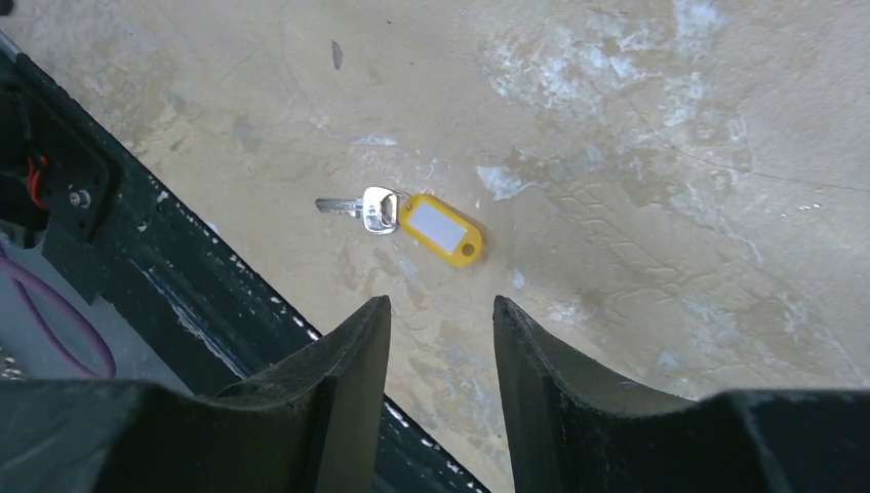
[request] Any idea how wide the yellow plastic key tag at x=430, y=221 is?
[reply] 0.8 inches.
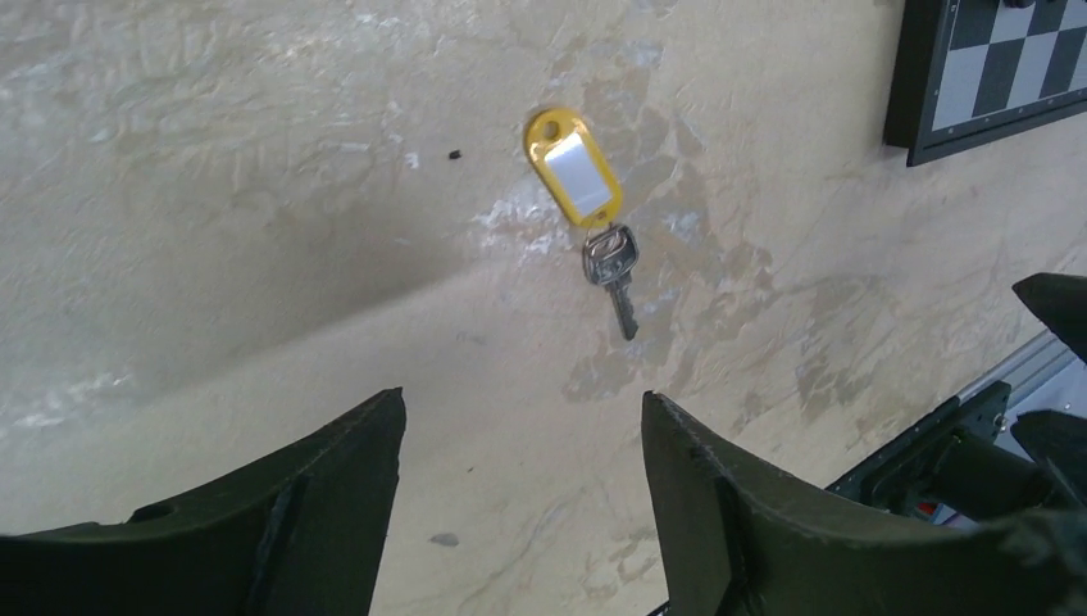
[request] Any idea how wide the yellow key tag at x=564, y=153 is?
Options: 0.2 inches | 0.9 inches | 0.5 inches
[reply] 0.9 inches
